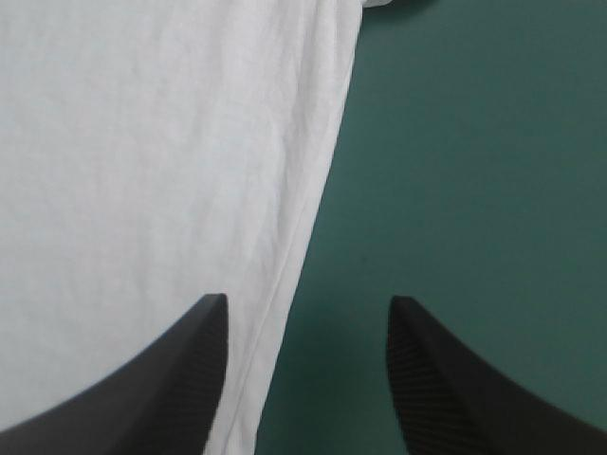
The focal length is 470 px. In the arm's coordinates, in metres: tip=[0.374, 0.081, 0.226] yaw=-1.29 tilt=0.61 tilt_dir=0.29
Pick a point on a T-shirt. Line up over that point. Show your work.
T-shirt: at (143, 142)
Going straight down, the gripper lands at: (303, 327)
Gap right in the image ≈ -0.100 m
Gap up in the image ≈ 0.106 m
Image right, in the arm's axes = (cos(yaw), sin(yaw)) = (cos(-1.29), sin(-1.29)) = (0.277, -0.961)
Image up, in the arm's axes = (-sin(yaw), cos(yaw)) = (0.961, 0.277)
Move = gap right * image right + gap up * image up = -0.100 * (0.277, -0.961) + 0.106 * (0.961, 0.277) = (0.074, 0.125) m
New position = tip + move = (0.374, 0.081) + (0.074, 0.125) = (0.448, 0.206) m
Distance to move = sqrt(0.074^2 + 0.125^2) = 0.145 m
Lined up before the move (within 0.02 m)? 0.145 >= 0.02, so no
